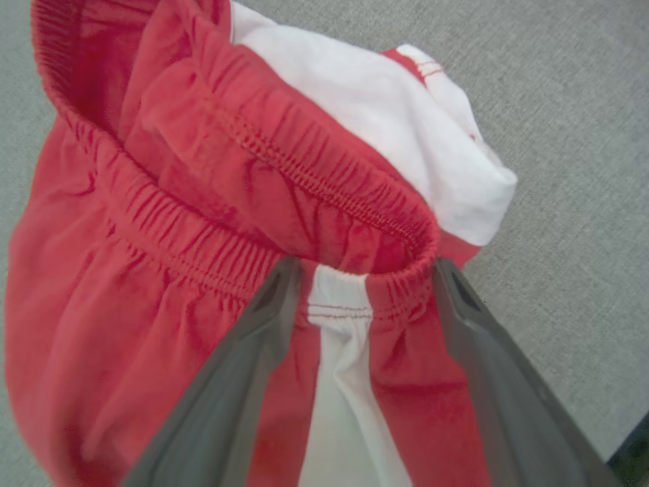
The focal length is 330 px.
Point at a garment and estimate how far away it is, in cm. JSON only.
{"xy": [256, 143], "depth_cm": 9.3}
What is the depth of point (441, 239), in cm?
11.1
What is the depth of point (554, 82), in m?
0.13
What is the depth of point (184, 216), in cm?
9.9
